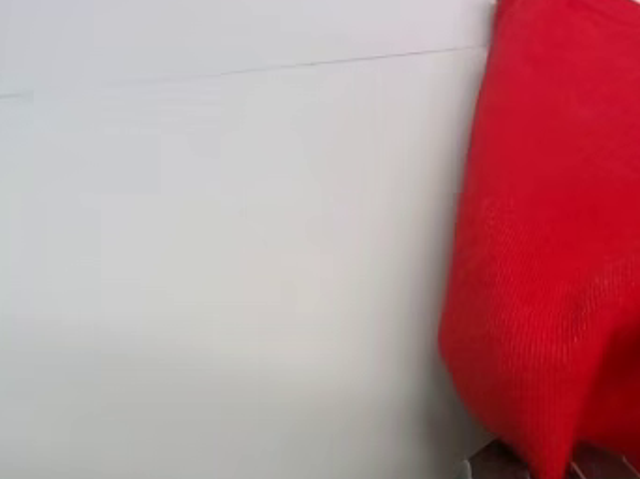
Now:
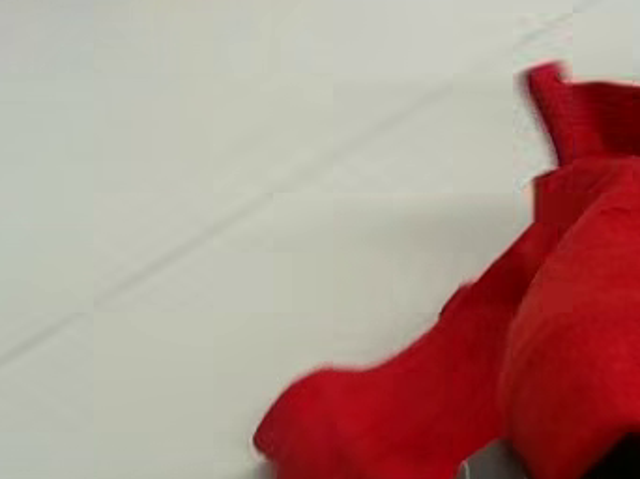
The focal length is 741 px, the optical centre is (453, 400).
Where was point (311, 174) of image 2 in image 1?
hidden
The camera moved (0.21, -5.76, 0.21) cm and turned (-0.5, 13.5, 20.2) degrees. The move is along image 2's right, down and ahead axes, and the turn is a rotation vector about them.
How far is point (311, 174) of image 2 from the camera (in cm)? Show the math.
Match in image 1: hidden, so can't triangulate
Depth ≈ 26.6 cm
